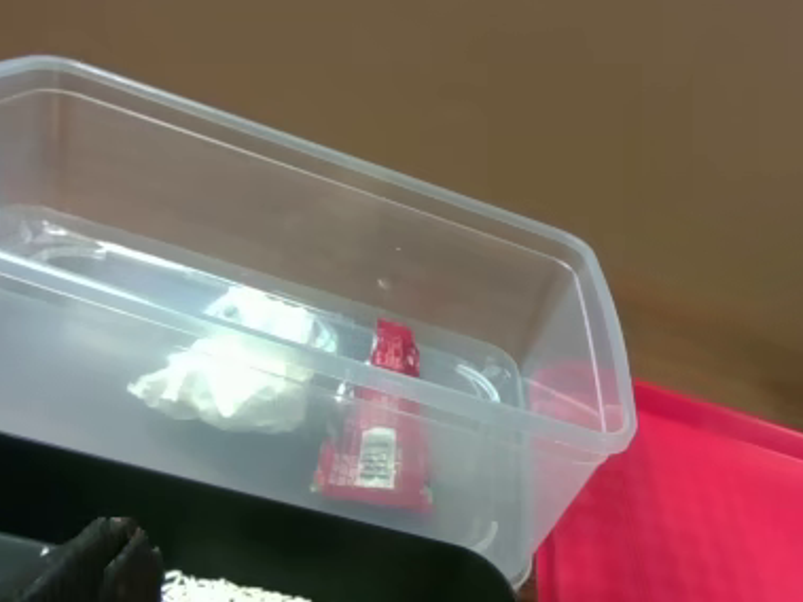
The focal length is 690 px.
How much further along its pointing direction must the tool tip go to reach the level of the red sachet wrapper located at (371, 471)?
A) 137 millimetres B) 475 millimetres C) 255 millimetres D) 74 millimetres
A) 137 millimetres
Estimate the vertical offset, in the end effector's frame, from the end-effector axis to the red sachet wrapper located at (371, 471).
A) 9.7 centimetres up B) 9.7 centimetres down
B) 9.7 centimetres down
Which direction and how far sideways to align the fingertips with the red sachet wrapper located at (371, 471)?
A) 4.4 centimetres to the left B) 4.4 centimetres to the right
A) 4.4 centimetres to the left
